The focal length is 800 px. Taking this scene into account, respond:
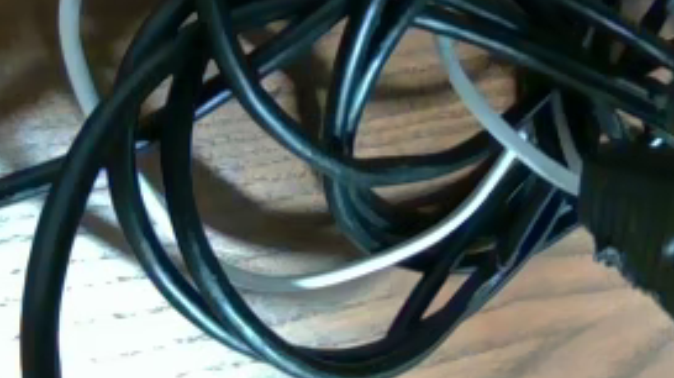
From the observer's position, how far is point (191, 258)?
0.126 m

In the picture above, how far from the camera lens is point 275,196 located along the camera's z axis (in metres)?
0.157

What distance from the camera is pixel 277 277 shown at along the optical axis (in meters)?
0.164

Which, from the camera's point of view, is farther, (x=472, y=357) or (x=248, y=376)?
(x=472, y=357)

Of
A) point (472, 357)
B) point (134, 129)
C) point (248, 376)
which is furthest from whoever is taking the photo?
point (472, 357)

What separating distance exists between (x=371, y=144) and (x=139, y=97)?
2.32 inches

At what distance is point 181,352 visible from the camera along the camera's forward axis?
0.159 m

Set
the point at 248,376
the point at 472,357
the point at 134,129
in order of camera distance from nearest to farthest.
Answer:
the point at 134,129, the point at 248,376, the point at 472,357

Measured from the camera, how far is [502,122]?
6.18 inches

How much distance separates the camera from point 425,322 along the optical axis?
0.551 ft

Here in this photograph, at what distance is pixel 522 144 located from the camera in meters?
0.155

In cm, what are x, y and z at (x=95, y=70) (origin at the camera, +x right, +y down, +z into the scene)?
(-4.1, -2.0, 13.4)

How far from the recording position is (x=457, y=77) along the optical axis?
0.157 meters

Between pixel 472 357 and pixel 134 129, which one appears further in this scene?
pixel 472 357

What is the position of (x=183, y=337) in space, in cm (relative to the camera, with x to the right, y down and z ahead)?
(-3.0, 2.9, 15.8)

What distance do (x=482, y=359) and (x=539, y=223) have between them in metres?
0.043

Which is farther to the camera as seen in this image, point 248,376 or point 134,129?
point 248,376

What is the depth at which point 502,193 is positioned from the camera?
0.170 m

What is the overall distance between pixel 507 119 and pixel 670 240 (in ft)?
0.221

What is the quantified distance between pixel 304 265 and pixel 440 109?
0.141ft

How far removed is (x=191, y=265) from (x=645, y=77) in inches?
3.77

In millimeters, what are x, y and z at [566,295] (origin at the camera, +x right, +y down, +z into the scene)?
(57, 26, 205)
